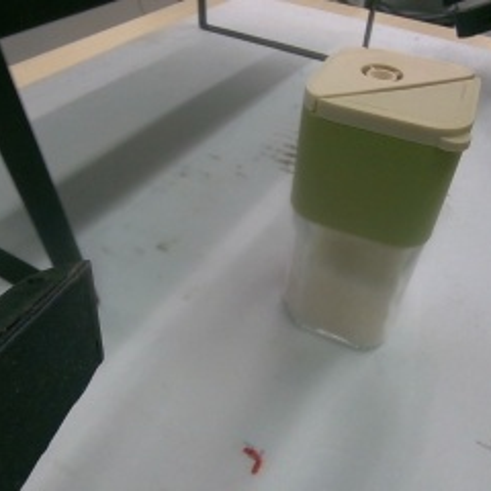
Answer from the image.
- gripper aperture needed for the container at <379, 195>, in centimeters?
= 5.7
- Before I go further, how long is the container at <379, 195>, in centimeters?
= 13.5
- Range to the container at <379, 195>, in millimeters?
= 163
